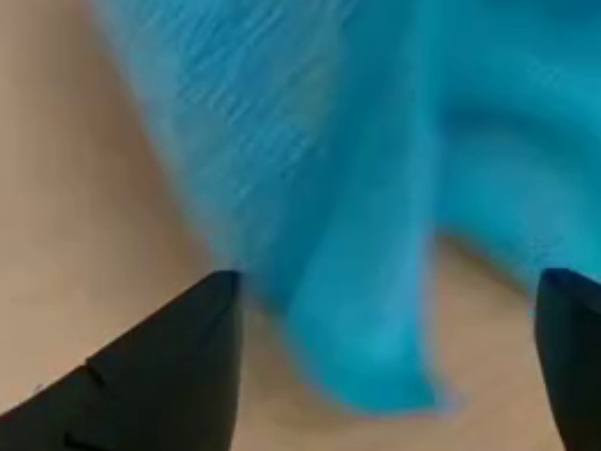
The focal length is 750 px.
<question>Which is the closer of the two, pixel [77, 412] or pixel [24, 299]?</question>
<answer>Looks like pixel [77, 412].</answer>
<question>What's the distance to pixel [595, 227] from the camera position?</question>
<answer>Around 7.1 inches.</answer>
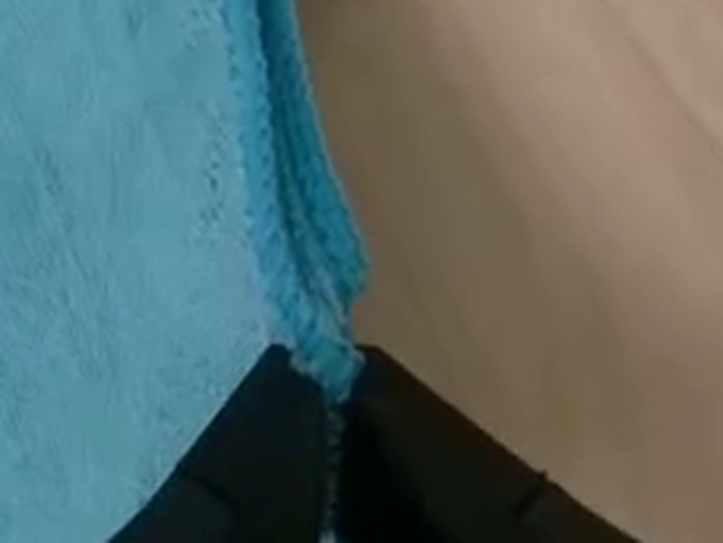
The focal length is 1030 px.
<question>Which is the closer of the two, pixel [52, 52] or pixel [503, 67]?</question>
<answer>Looks like pixel [503, 67].</answer>
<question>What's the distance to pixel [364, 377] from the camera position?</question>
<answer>Around 3.8 inches.</answer>
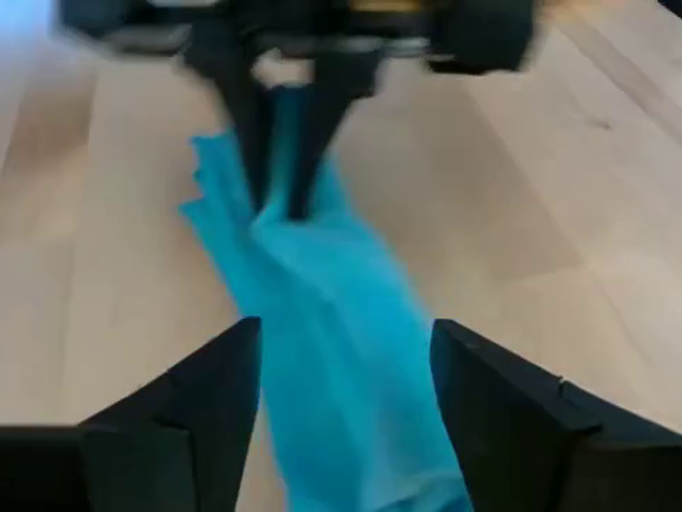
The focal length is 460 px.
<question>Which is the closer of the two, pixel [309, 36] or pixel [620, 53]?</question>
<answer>Looks like pixel [309, 36].</answer>
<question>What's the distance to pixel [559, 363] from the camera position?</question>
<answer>Around 7.5 inches.</answer>
